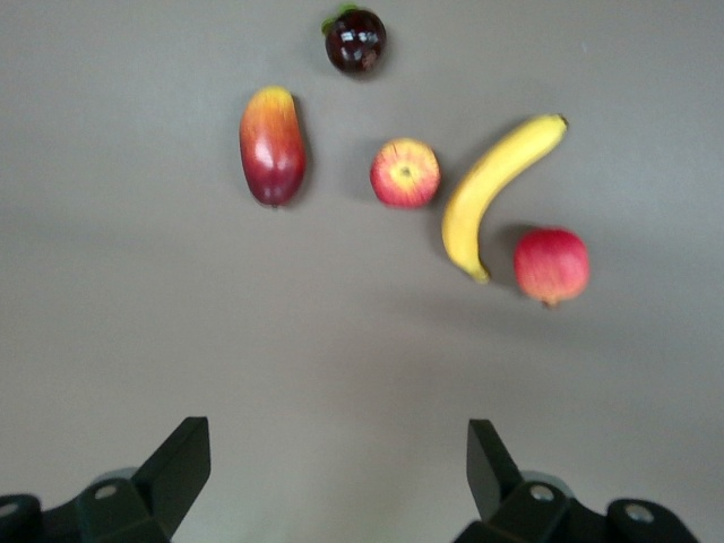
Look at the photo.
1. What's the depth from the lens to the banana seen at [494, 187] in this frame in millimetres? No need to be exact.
455 mm
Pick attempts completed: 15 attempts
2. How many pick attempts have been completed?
15 attempts
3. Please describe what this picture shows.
The picture shows several pieces of imitation or real produce, including a banana and a mango, spread out on a plain grey surface in front of two black gripper fingers.
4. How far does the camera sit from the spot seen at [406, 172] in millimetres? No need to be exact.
432 mm
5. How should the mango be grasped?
Gently, around its middle
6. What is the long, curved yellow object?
A banana
